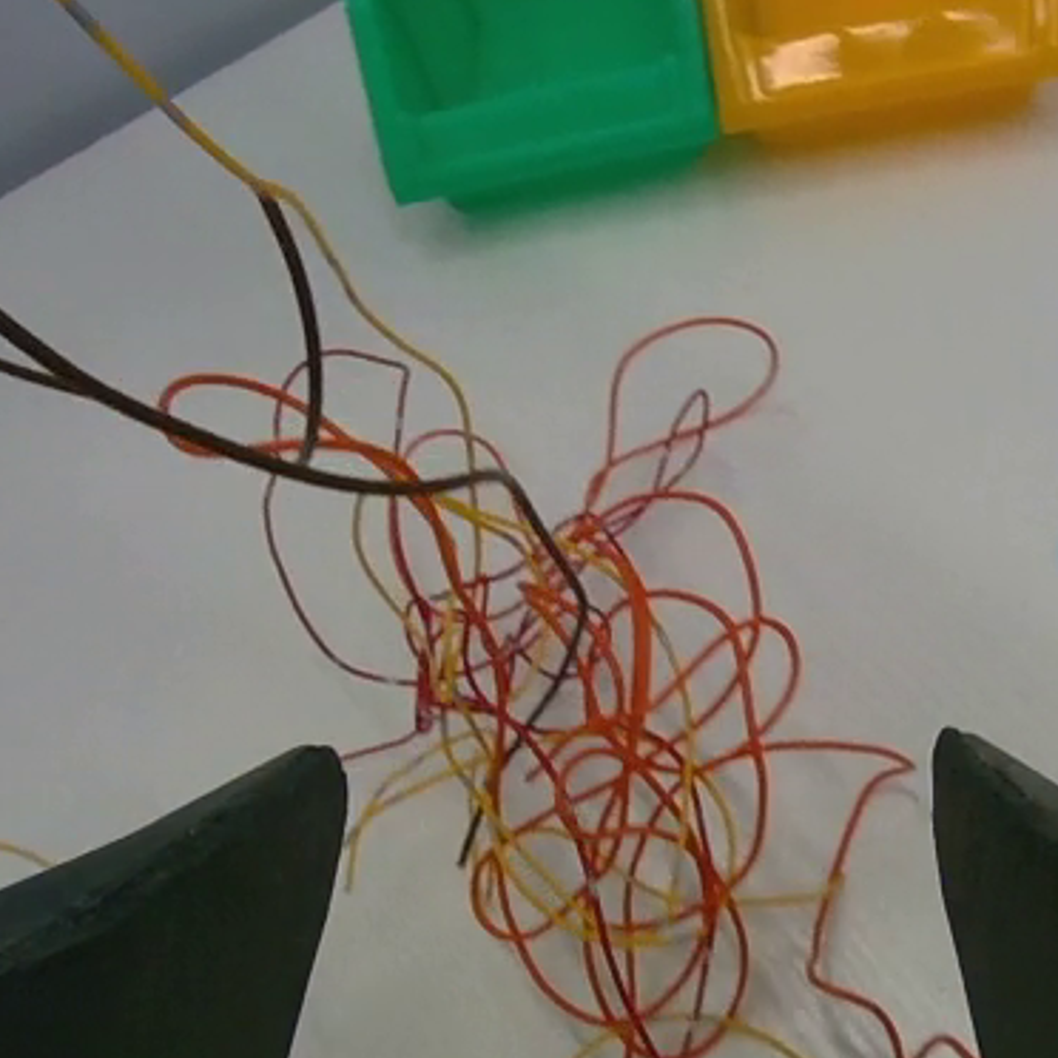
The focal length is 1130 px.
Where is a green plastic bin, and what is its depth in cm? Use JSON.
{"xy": [533, 58], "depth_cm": 48.0}
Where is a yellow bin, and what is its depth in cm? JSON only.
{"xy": [843, 29], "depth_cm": 37.1}
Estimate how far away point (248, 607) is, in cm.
34.7
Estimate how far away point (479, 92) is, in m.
0.471
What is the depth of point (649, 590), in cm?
31.7
